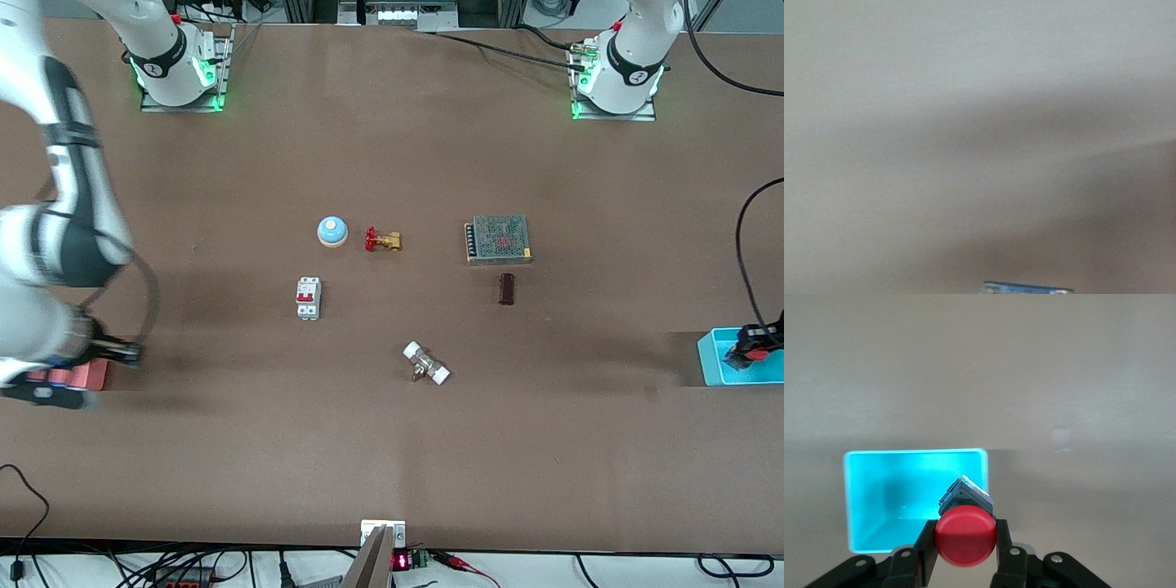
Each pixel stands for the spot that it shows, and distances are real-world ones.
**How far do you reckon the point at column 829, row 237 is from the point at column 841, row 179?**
3.7 centimetres or so.

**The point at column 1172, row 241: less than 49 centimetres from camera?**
yep

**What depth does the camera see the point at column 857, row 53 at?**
Close to 32.7 centimetres.

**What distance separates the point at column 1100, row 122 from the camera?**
31.8 centimetres from the camera.

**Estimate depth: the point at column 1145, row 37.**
Close to 31.1 centimetres.

